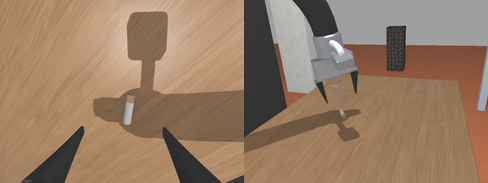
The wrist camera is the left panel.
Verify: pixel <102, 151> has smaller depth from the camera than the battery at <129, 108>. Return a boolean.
false
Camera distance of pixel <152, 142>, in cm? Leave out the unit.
19.9
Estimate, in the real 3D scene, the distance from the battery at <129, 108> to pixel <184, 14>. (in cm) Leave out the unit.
12.1
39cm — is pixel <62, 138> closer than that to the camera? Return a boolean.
true
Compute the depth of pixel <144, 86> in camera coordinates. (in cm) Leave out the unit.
17.1
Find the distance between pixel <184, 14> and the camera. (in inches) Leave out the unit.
5.4
